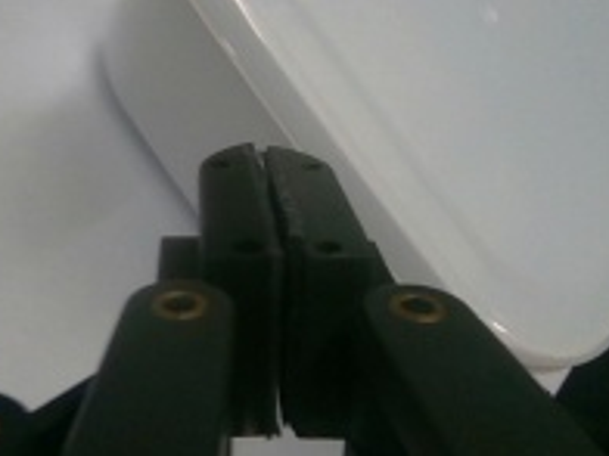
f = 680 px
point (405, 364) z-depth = 6.8 centimeters
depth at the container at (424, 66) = 13.0 centimeters
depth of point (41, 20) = 16.1 centimeters
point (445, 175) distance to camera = 12.4 centimeters
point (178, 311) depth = 7.5 centimeters
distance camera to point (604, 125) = 15.7 centimeters
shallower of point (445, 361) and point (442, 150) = point (445, 361)
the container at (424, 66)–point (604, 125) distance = 5.1 centimeters
